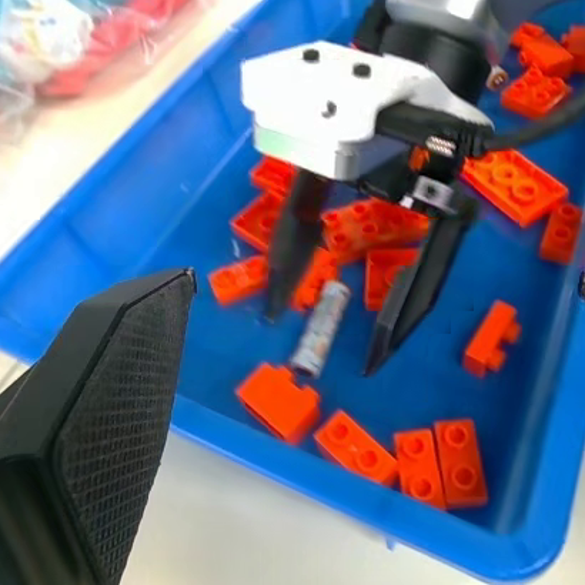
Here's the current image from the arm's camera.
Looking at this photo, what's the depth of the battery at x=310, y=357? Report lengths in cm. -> Somewhere near 23.6 cm.
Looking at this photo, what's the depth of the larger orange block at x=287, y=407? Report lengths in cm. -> Somewhere near 22.0 cm.
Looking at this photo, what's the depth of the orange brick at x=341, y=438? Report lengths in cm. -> Somewhere near 21.0 cm.
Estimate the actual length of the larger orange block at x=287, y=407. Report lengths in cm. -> It's about 3.2 cm long.
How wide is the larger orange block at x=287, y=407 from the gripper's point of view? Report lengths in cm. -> 2.0 cm or so.
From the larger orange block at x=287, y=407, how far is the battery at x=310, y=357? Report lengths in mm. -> approx 24 mm
